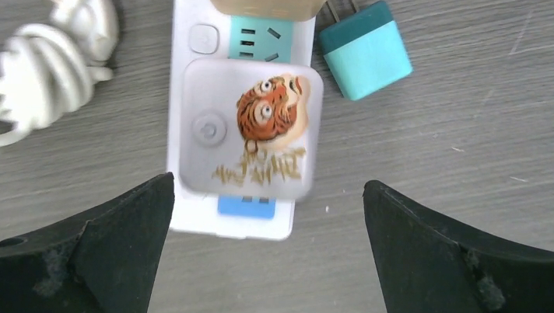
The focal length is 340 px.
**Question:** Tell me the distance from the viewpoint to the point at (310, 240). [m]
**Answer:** Approximately 0.239 metres

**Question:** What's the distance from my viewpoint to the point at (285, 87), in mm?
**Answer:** Approximately 131 millimetres

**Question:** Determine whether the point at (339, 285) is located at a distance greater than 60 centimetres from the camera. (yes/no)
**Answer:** No

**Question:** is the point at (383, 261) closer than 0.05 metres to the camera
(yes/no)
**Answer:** No

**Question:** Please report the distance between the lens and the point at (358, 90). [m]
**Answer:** Approximately 0.193 metres

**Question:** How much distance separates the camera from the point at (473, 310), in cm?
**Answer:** Approximately 7.0 centimetres

